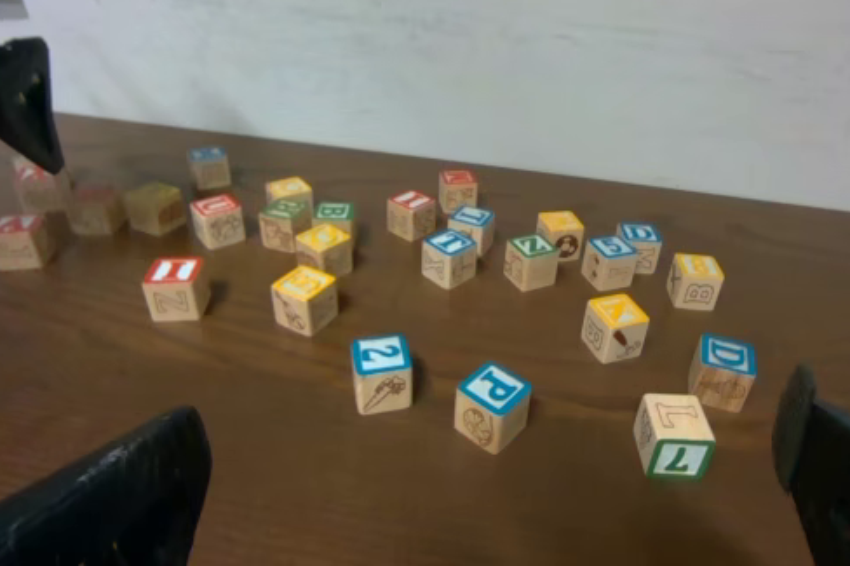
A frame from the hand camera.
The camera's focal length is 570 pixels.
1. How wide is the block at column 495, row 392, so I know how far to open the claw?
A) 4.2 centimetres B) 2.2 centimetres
A
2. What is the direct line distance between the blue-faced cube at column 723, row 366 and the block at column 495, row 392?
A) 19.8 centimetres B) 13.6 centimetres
B
